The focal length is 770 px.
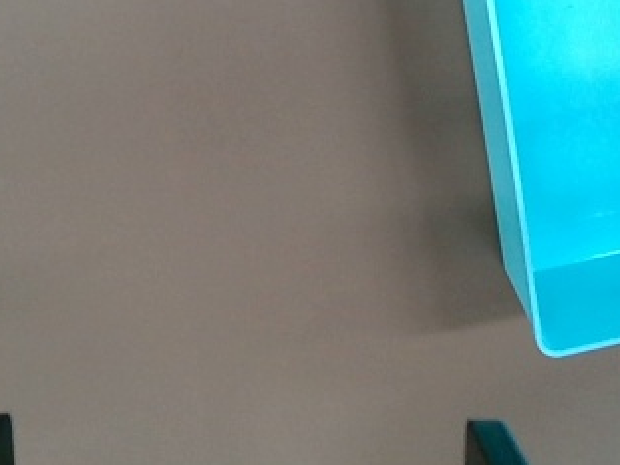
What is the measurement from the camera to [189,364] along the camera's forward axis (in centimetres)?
60.0

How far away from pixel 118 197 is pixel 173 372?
145mm

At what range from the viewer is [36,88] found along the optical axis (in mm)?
521

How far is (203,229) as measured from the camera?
0.563 m

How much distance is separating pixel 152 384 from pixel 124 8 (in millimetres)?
285

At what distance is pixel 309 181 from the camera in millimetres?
555

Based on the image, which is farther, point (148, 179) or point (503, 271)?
point (503, 271)

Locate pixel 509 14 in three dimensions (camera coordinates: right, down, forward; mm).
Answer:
(138, -150, 519)

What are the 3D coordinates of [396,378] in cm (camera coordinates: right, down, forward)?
(6.7, 11.2, 61.4)

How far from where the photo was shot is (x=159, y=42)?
515 millimetres

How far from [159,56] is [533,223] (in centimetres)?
29.7

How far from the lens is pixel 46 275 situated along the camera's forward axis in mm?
569

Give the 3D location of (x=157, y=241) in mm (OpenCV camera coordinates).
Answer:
(-111, 6, 564)

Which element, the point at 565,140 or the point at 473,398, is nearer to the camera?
the point at 565,140

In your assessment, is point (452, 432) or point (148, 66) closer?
point (148, 66)

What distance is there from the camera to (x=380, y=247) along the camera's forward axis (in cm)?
57.5

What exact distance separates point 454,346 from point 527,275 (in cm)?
15.2

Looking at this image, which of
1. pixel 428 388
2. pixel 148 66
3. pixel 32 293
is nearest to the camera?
pixel 148 66

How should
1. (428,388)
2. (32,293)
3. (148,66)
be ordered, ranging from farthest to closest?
(428,388)
(32,293)
(148,66)

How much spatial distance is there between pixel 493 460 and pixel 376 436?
1.678ft

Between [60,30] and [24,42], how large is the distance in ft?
0.086

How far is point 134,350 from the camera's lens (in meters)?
0.594

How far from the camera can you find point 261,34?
51.7 cm
